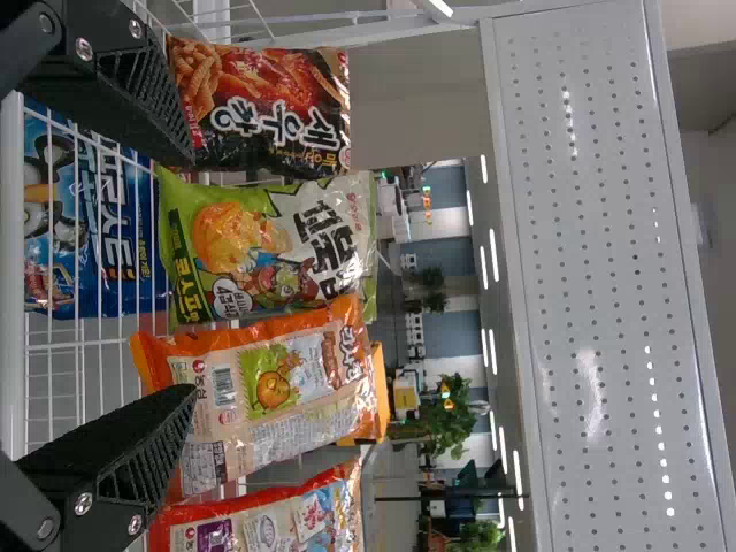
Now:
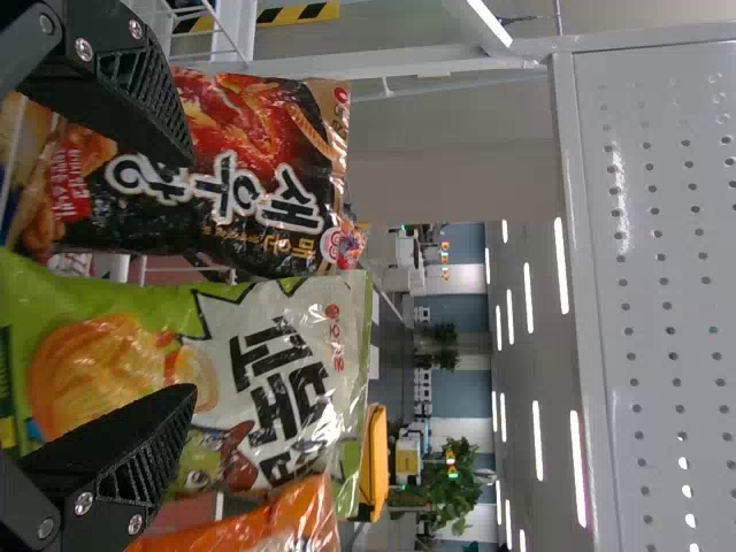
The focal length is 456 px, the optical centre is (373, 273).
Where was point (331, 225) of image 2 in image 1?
[344, 145]
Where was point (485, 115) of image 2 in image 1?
[452, 57]
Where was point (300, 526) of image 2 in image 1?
[345, 318]
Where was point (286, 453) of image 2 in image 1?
[333, 278]
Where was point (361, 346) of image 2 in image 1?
[370, 218]
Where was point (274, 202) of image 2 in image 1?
[309, 131]
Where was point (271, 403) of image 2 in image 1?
[323, 247]
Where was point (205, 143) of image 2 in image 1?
[265, 96]
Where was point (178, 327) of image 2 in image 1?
[262, 210]
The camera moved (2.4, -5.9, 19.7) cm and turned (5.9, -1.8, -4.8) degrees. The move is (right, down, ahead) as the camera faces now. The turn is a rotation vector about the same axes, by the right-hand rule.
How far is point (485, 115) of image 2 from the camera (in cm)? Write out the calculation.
Same point in image 1: (452, 57)
Lens distortion: small
Without the rotation = (452, 57) rotated by (-5.9, 1.8, 4.8) degrees = (479, 118)
Disparity in x = 479 - 485 = -6 px, too small to triangulate
Estimated depth ≈ 158.8 cm
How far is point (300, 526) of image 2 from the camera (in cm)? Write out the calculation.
Same point in image 1: (345, 318)
Lens distortion: small
Without the rotation = (345, 318) rotated by (-5.9, 1.8, 4.8) degrees = (353, 364)
Disparity in y = 364 - 526 = -162 px
Pixels from centre = 364 - 273 = 91 px
Depth = (focal length * move down - pixels from centre * move ahead) / disparity = (456 * (-5.9) - 91 * 19.7) / (-162) = (-2690.4 - 1792.7) / (-162) = -4483.1 / (-162) = 27.7 cm
